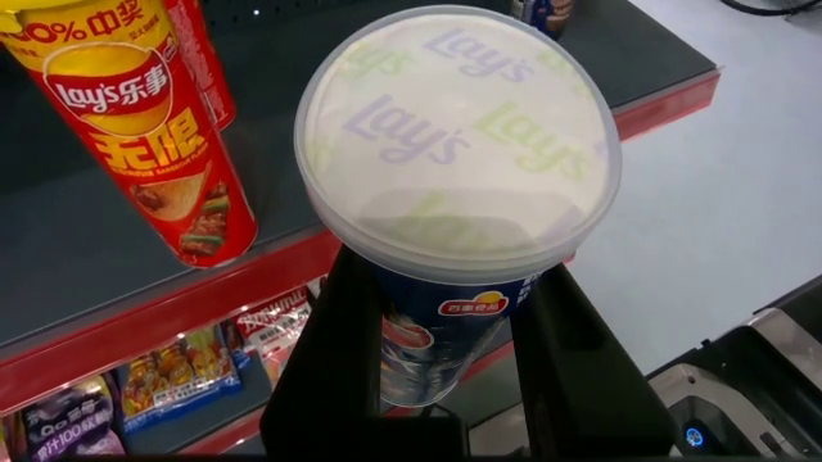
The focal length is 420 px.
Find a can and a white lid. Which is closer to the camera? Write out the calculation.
Can: pixel (95, 46), depth ≈ 16.3 cm
White lid: pixel (457, 140), depth ≈ 8.2 cm
Depths: 8.2 < 16.3
Closer to the camera: white lid
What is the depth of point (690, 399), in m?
0.427
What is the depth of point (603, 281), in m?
1.408
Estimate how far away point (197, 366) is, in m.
0.638
